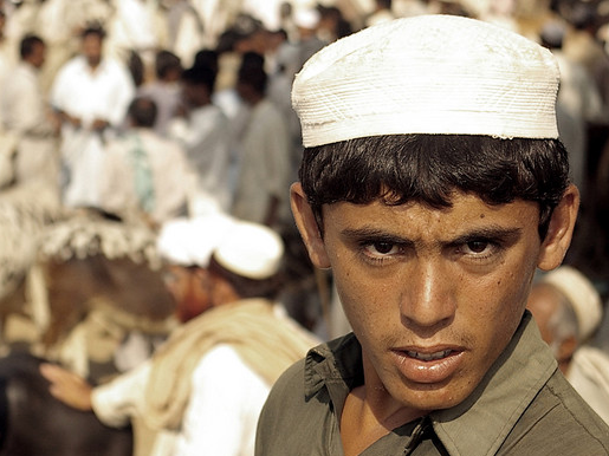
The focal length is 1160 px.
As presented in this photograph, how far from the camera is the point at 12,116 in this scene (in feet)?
32.7

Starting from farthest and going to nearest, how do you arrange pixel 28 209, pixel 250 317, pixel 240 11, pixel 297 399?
pixel 240 11
pixel 28 209
pixel 250 317
pixel 297 399

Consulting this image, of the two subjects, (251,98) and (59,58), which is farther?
(59,58)

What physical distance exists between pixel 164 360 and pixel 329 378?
74.1 inches

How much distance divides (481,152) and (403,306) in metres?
0.19

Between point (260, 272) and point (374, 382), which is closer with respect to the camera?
point (374, 382)

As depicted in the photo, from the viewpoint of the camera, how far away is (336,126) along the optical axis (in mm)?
1288

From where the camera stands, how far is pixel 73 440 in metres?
3.70

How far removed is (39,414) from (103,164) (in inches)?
181

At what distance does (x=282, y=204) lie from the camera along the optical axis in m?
7.91

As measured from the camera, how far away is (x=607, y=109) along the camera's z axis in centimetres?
1037

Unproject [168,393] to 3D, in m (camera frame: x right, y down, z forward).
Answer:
(-0.39, 0.48, 3.36)

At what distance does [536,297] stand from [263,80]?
5.26 m

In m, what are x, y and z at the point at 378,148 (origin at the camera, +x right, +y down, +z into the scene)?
(0.08, -0.09, 1.26)

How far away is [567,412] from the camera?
4.26 feet

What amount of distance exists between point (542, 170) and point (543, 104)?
0.24ft

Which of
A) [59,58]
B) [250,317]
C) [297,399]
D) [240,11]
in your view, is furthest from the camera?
[240,11]

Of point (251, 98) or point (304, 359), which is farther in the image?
point (251, 98)

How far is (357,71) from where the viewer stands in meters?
1.25

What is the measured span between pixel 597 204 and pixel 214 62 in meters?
3.26

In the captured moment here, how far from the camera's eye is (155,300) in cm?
683

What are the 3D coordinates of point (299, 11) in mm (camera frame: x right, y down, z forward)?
(-53, -2399, 12891)

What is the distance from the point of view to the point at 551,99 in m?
1.29
